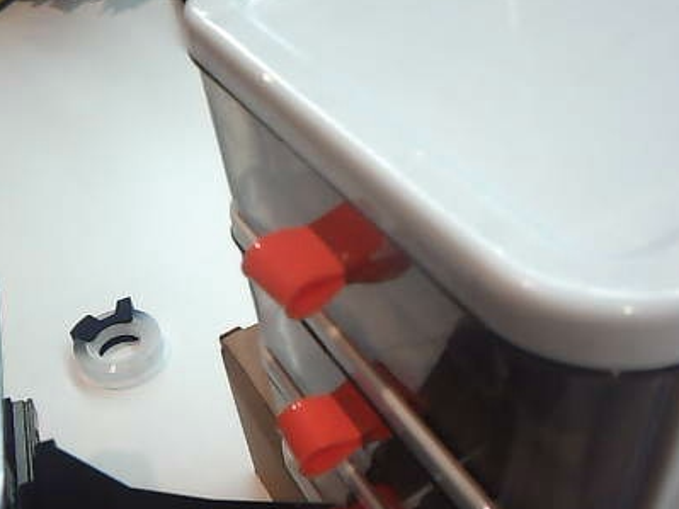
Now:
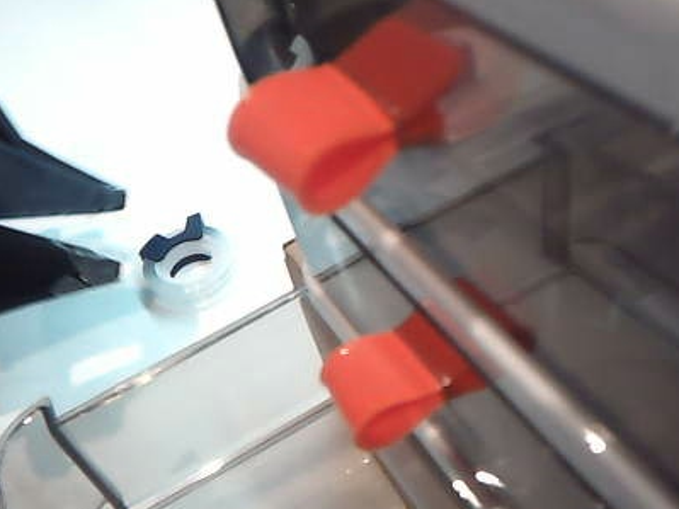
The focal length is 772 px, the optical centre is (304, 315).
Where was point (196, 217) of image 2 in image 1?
[126, 301]
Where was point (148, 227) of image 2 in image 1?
[78, 308]
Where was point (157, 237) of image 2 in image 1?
[89, 318]
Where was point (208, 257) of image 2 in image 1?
[136, 339]
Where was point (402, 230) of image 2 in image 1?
[342, 328]
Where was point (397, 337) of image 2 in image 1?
[332, 399]
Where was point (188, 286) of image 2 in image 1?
[116, 365]
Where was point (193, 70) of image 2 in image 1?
[121, 166]
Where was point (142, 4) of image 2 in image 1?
[71, 101]
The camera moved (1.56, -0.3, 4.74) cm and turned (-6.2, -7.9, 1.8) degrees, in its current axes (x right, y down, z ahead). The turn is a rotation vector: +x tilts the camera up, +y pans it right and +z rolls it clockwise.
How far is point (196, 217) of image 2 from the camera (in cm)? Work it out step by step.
Match in image 1: (126, 301)
Lens distortion: small
With the camera's turn undone = (126, 301) rotated by (6.2, 7.9, -1.8) degrees = (233, 222)
Parallax in x = 233 - 196 = 37 px
Pixels from centre = 233 - 304 = -71 px
Depth = (focal length · move right - pixels from centre · move ahead) / parallax = (772 · 1.56 - (-71) · 4.74) / 37 = (1204.32 - (-336.54)) / 37 = 1540.86 / 37 = 41.6 cm
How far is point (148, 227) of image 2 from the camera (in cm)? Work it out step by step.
Match in image 1: (78, 308)
Lens distortion: small
With the camera's turn undone = (78, 308) rotated by (6.2, 7.9, -1.8) degrees = (187, 231)
Parallax in x = 187 - 148 = 39 px
Pixels from centre = 187 - 304 = -117 px
Depth = (focal length · move right - pixels from centre · move ahead) / parallax = (772 · 1.56 - (-117) · 4.74) / 39 = (1204.32 - (-554.58)) / 39 = 1758.9 / 39 = 45.1 cm
